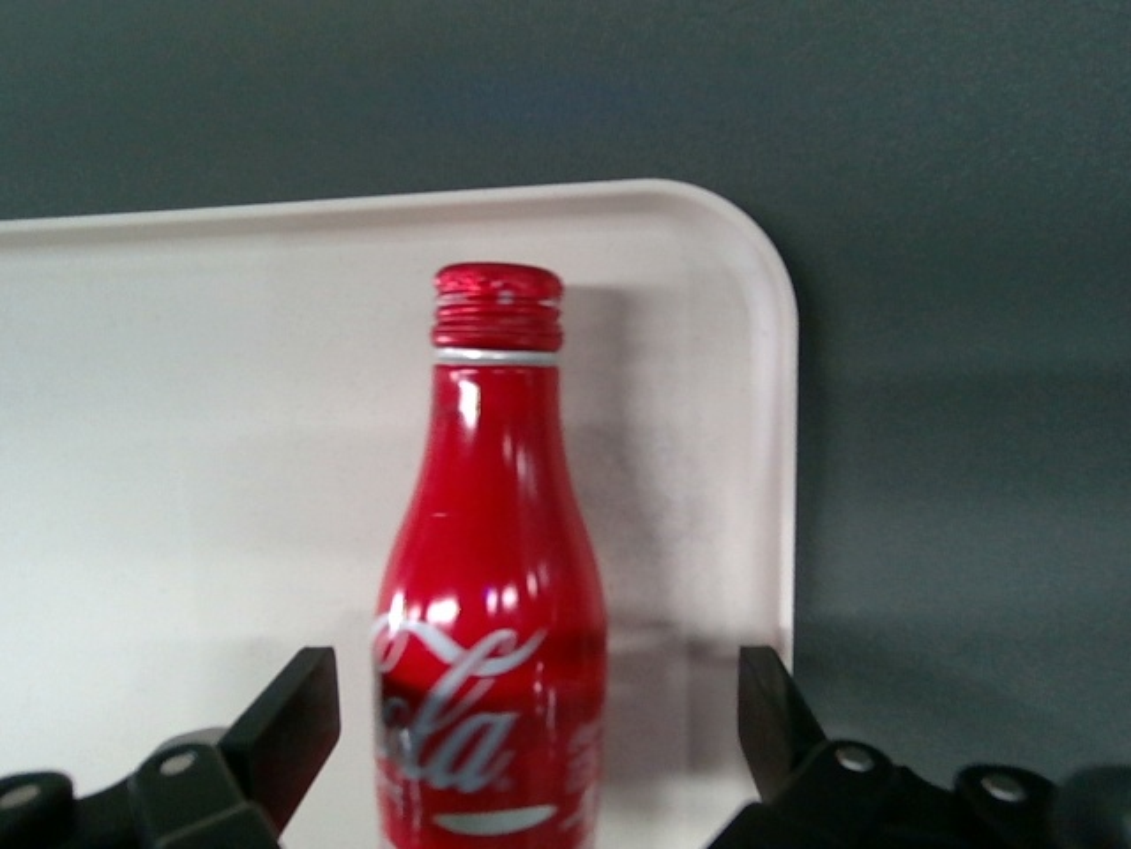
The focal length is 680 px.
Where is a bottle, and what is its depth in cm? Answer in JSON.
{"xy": [493, 586], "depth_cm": 14.3}
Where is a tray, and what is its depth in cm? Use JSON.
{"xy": [177, 354], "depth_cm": 20.1}
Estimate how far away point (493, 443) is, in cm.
14.9
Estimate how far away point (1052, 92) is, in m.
0.157
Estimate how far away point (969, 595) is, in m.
0.165
